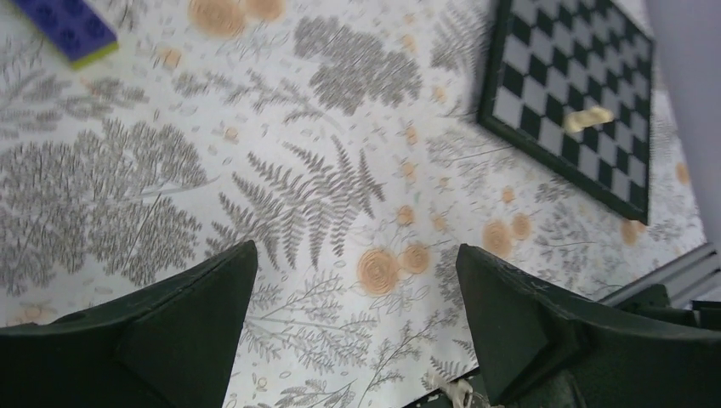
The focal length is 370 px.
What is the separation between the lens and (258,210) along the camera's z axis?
0.886 feet

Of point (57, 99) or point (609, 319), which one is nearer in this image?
point (609, 319)

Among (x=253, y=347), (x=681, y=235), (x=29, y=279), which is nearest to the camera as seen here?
(x=29, y=279)

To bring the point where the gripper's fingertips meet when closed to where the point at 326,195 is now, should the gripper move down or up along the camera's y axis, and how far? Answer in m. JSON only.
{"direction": "up", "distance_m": 0.028}

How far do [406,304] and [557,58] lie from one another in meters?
0.359

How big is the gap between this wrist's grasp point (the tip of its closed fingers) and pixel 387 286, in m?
0.171

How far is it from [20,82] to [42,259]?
10.7 centimetres

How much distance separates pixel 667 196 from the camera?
572 millimetres

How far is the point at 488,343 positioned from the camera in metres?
0.115

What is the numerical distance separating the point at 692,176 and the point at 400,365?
65.7 centimetres

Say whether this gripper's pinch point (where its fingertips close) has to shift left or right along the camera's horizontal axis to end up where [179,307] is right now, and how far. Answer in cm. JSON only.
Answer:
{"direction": "left", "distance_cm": 4.2}

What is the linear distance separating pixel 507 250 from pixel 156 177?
13.03 inches

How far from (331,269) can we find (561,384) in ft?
0.744

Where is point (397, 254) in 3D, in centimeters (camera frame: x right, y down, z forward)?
(3.1, 4.1, 32.1)

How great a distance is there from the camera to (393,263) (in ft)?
1.042

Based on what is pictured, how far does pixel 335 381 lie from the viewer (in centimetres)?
27.9

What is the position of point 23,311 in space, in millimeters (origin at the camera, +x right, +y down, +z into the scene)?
(-188, 58, 201)

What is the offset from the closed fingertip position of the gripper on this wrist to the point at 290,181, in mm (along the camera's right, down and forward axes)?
(-54, -39, 136)

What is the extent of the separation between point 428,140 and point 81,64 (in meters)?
0.277

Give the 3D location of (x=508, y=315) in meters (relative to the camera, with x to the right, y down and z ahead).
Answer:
(0.040, 0.030, 0.100)

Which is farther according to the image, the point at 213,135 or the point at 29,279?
the point at 213,135

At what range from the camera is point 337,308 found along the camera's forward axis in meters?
0.288

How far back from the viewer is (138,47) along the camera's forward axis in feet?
0.812

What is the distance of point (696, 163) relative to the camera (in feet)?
2.042

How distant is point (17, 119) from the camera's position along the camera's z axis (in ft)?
0.696

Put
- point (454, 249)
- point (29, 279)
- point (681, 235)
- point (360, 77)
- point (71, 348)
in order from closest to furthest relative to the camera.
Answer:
1. point (71, 348)
2. point (29, 279)
3. point (360, 77)
4. point (454, 249)
5. point (681, 235)
